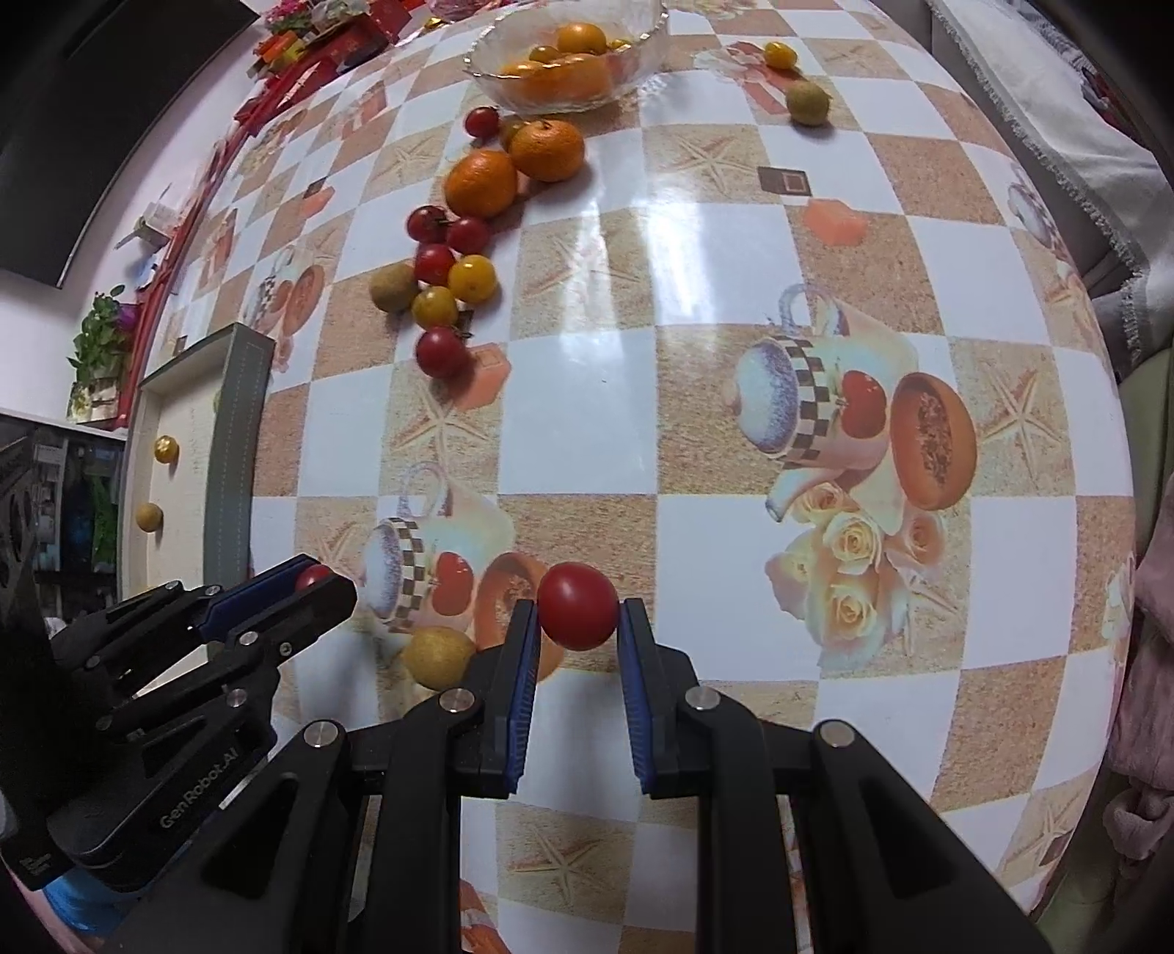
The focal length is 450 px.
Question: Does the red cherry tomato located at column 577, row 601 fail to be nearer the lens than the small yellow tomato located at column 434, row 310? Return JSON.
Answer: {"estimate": "no"}

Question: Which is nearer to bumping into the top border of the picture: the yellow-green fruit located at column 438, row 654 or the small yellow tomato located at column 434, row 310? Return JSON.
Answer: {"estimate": "the small yellow tomato"}

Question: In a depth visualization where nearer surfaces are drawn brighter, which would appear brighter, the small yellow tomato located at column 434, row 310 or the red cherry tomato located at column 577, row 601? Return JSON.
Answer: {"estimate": "the red cherry tomato"}

